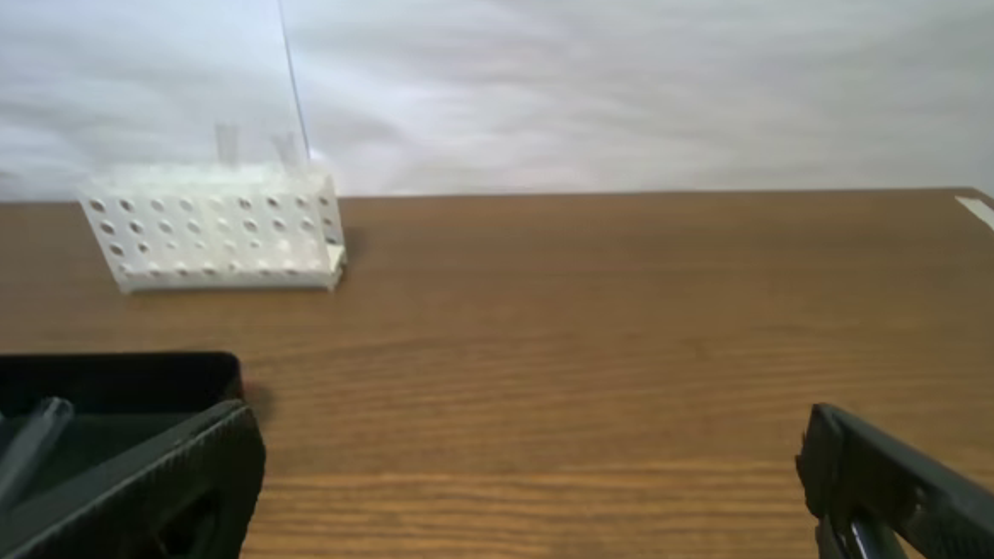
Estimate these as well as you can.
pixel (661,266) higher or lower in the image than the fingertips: higher
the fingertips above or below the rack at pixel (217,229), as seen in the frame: below
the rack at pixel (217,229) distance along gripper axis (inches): 11.6
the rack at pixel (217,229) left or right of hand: left
